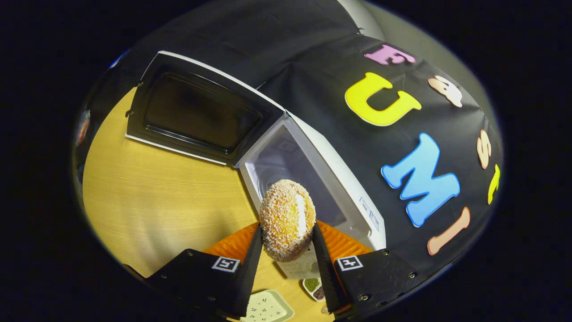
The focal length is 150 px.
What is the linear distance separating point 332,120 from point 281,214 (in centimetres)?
57.7

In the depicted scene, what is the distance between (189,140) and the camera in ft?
0.928

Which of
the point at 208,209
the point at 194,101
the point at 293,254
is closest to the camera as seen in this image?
the point at 293,254

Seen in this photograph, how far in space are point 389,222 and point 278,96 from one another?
879mm

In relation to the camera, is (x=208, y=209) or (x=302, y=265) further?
(x=208, y=209)

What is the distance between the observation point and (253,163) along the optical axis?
0.427 m

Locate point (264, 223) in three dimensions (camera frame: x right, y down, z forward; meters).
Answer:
(-0.020, 0.060, 0.116)

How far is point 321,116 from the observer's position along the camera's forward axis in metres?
0.609

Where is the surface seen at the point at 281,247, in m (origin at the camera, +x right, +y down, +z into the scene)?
(-0.005, 0.079, 0.101)

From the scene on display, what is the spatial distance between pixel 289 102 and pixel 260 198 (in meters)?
0.588

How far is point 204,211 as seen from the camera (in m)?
0.264

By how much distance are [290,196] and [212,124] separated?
0.272 metres

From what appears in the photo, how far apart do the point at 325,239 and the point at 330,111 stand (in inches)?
24.47

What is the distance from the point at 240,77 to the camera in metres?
0.639

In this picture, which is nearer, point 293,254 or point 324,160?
point 293,254

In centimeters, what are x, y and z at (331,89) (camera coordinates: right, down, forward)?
(21.9, -41.3, 58.8)

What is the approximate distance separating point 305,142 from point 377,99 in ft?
1.620

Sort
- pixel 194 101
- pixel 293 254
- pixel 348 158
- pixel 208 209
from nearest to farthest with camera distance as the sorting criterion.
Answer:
1. pixel 293 254
2. pixel 194 101
3. pixel 208 209
4. pixel 348 158

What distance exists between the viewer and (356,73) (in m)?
0.519

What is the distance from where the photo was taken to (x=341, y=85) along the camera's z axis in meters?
0.563

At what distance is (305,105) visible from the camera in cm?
65.2

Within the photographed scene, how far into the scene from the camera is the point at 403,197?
1.285ft

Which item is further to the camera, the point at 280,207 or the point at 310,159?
the point at 310,159
